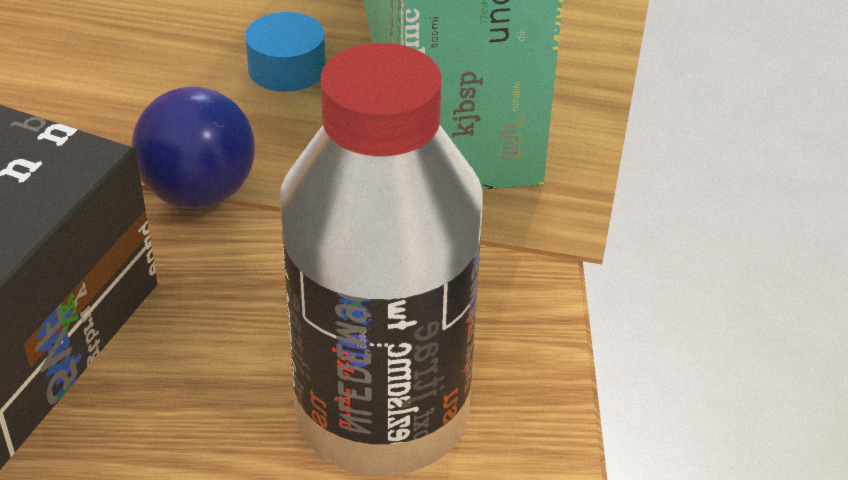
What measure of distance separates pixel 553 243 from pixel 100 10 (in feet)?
0.756

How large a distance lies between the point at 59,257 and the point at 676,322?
3.818 feet

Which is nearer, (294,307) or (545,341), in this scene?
(294,307)

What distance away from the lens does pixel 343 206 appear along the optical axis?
1.119 ft

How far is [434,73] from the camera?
338mm

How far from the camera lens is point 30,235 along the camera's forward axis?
38.7cm

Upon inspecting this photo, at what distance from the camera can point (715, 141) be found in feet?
5.659

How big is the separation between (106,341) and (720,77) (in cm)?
149.8

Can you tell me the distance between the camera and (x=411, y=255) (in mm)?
344

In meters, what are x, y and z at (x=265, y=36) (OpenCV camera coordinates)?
(-0.062, -0.080, 0.534)

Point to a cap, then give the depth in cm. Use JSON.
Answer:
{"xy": [285, 51], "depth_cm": 52.7}

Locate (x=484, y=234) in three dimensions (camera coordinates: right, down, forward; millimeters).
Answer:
(21, -2, 477)

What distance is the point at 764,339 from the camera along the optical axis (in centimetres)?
147.5

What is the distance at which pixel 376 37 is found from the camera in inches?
21.21

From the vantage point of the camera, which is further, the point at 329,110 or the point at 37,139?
the point at 37,139

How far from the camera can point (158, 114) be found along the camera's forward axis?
1.506ft

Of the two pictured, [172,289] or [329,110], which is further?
[172,289]

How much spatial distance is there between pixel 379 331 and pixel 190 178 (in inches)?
5.00
